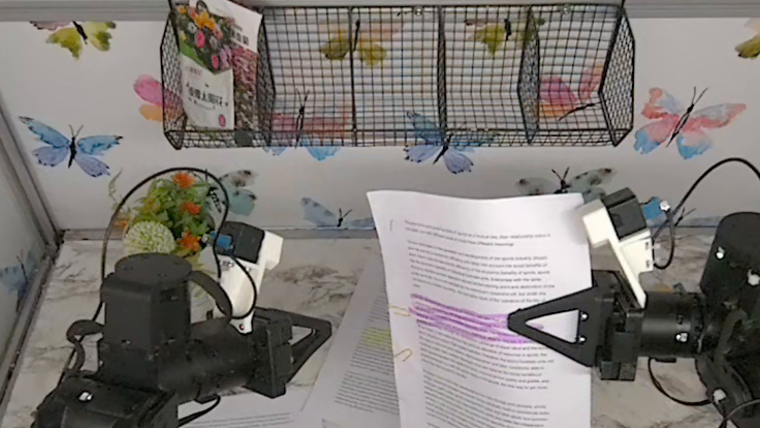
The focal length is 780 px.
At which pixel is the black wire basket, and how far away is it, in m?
(357, 62), 1.001 m
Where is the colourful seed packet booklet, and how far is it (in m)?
(209, 50), 0.914 m
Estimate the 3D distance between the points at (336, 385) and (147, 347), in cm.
49.5
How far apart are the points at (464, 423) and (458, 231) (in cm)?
20.2
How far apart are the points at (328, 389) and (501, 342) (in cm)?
40.7
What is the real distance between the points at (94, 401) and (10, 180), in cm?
73.2
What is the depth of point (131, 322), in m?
0.566
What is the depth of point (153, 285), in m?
0.564
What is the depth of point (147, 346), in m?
0.573
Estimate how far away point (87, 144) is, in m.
1.143
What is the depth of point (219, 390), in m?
0.656
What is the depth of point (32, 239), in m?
1.227
